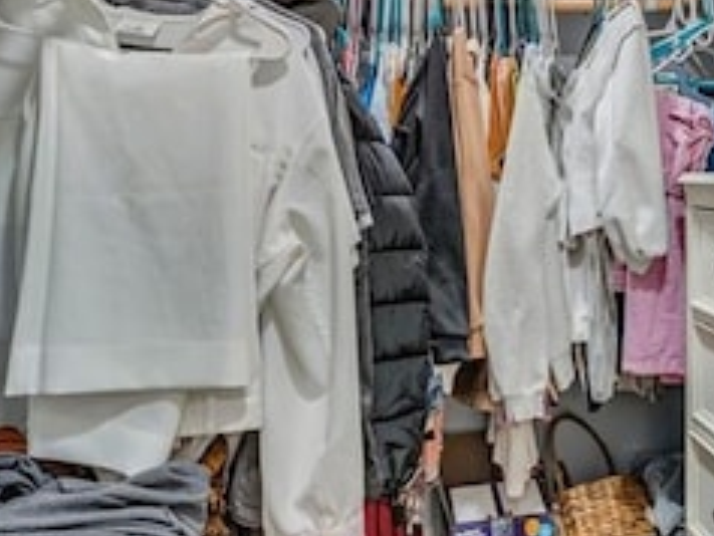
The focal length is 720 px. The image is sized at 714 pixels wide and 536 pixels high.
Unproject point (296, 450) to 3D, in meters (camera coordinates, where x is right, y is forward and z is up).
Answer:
(-0.06, 1.12, -0.25)

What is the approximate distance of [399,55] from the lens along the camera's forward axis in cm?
168

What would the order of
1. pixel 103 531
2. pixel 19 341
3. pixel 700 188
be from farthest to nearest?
pixel 700 188 > pixel 19 341 > pixel 103 531

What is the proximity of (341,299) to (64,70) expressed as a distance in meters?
0.47

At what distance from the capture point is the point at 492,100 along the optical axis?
1.61 m

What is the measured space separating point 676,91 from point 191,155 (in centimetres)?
112

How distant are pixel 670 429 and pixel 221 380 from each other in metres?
1.57

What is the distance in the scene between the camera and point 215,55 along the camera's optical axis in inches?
39.4

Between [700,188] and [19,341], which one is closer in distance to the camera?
[19,341]

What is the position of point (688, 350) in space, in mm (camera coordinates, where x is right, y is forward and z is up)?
(679, 1390, -167)

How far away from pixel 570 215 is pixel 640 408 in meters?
0.81

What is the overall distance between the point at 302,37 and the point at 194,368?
1.63 ft

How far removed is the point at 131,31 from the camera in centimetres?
105

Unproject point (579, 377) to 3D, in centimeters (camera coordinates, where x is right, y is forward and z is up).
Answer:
(59, 183, -27)

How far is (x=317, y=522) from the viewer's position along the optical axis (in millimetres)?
1129

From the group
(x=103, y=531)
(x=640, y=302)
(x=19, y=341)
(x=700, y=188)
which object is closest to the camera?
(x=103, y=531)

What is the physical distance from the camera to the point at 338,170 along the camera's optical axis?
1117 mm

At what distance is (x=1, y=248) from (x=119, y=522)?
0.41 m

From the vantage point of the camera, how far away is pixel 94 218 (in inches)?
38.0

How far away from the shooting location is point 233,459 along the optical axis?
117 centimetres

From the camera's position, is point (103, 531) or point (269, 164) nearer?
point (103, 531)

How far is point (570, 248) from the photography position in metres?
1.59
